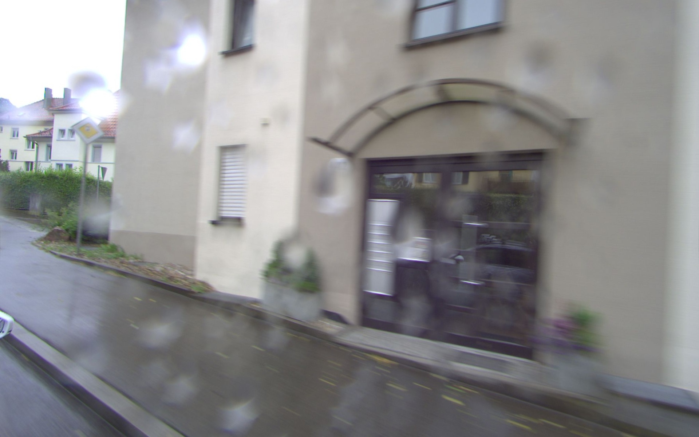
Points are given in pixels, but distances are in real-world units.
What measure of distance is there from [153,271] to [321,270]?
3580 millimetres

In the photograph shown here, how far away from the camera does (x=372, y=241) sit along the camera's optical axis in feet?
15.2

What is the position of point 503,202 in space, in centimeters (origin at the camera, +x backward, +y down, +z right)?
(-931, -64, 395)

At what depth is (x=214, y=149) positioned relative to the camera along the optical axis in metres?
6.06

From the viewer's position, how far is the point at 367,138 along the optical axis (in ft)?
15.3

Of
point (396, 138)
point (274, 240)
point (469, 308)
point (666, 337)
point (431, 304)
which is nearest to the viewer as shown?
point (666, 337)

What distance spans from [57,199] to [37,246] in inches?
552

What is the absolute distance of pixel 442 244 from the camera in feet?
14.1

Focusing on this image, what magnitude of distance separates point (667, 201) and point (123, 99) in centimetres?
989

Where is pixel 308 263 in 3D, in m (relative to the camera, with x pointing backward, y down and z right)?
(-4.81, 0.46, -0.57)

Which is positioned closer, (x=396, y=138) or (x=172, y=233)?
(x=396, y=138)

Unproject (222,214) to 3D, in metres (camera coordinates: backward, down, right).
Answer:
(-6.08, -0.23, -2.18)

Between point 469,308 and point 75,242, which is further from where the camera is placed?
point 75,242

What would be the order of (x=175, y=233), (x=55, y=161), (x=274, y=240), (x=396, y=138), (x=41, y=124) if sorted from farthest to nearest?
(x=41, y=124) > (x=55, y=161) > (x=175, y=233) > (x=274, y=240) > (x=396, y=138)

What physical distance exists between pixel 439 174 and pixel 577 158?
142 cm

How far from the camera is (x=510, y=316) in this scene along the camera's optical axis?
22.1 ft

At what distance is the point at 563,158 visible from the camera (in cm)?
365

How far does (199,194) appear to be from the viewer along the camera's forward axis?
6.94m

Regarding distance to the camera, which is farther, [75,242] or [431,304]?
[75,242]

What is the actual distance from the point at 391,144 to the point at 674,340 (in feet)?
11.0

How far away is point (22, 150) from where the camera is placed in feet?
149

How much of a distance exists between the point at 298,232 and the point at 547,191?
317 cm

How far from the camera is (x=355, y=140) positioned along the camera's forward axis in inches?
188
